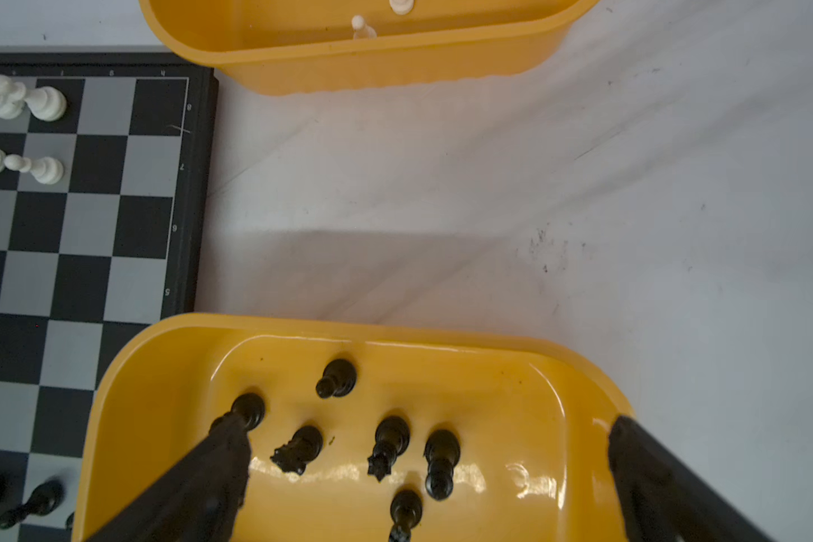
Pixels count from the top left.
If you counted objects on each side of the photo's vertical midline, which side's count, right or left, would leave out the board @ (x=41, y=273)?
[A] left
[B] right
[B] right
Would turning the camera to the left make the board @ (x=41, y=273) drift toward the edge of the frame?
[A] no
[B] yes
[A] no
